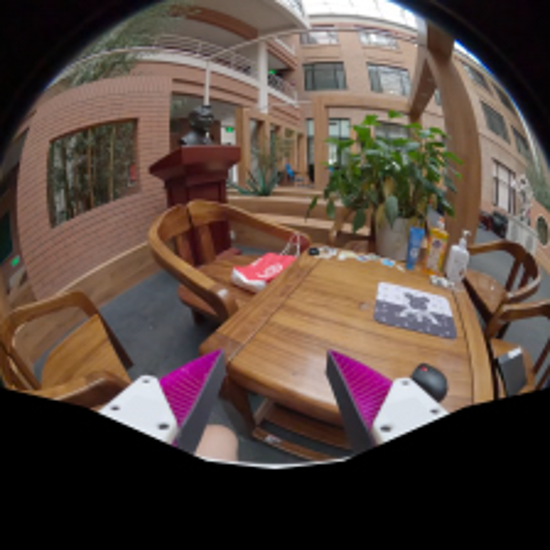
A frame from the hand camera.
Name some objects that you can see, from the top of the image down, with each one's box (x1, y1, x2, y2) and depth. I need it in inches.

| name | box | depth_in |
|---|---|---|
| black bust statue | [179, 106, 214, 145] | 51.6 |
| dark red wooden pedestal | [150, 145, 241, 253] | 53.4 |
| wooden armchair | [147, 201, 309, 322] | 25.5 |
| wooden armchair | [329, 209, 376, 253] | 66.8 |
| yellow bottle | [425, 219, 449, 275] | 23.4 |
| blue tube | [405, 226, 425, 270] | 25.5 |
| red bag | [231, 241, 300, 292] | 37.1 |
| gray mouse pad | [373, 282, 457, 339] | 20.4 |
| black computer mouse | [410, 363, 447, 403] | 11.1 |

